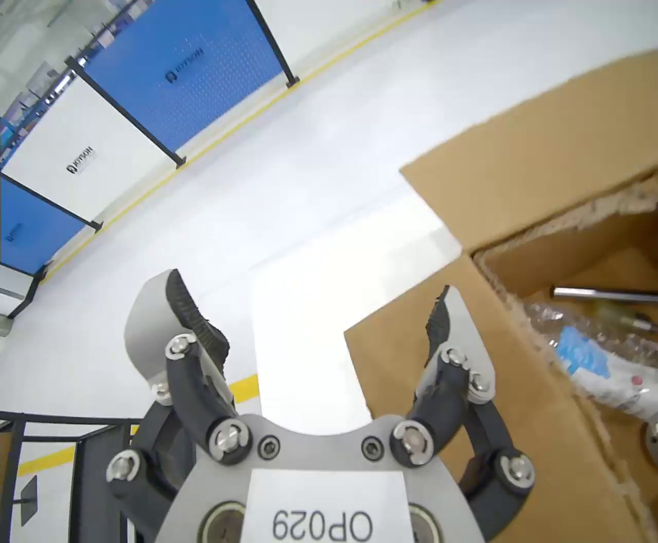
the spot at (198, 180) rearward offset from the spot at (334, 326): 1.86 m
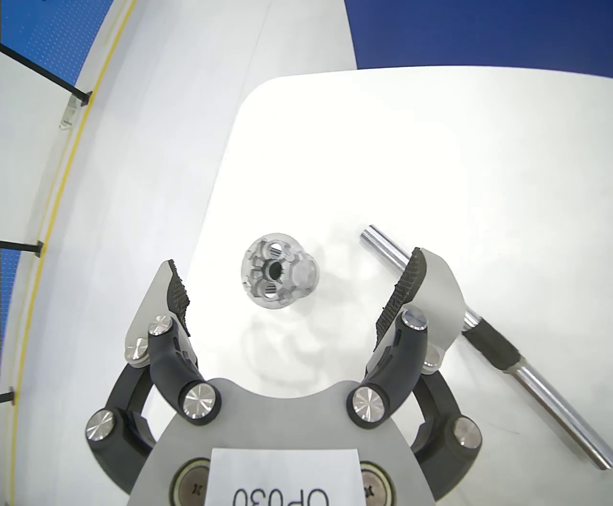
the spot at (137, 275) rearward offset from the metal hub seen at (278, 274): 1.12 m
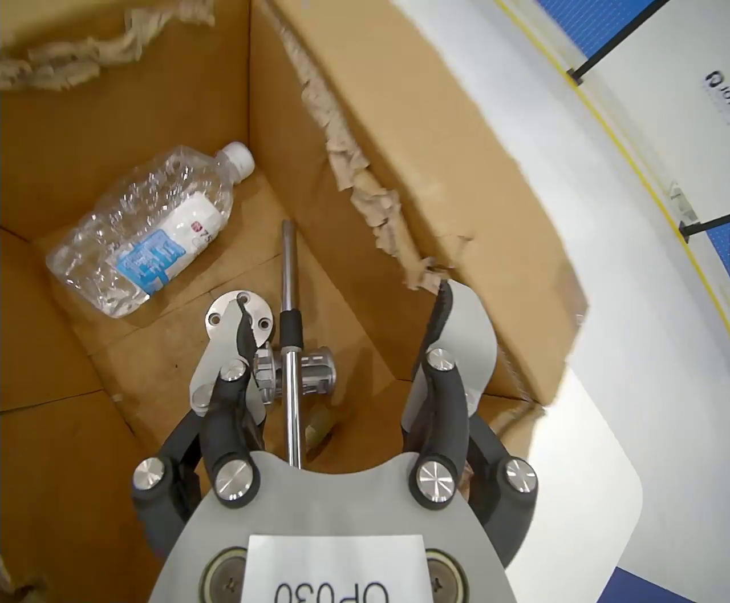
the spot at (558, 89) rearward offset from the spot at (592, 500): 1.35 m
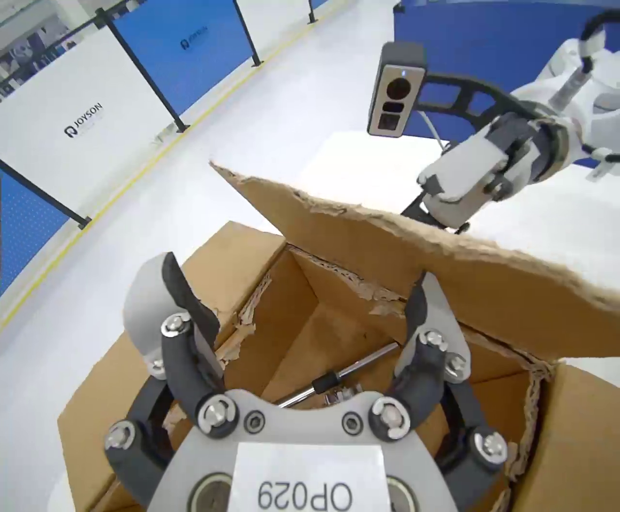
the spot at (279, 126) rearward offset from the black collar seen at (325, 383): 1.68 m
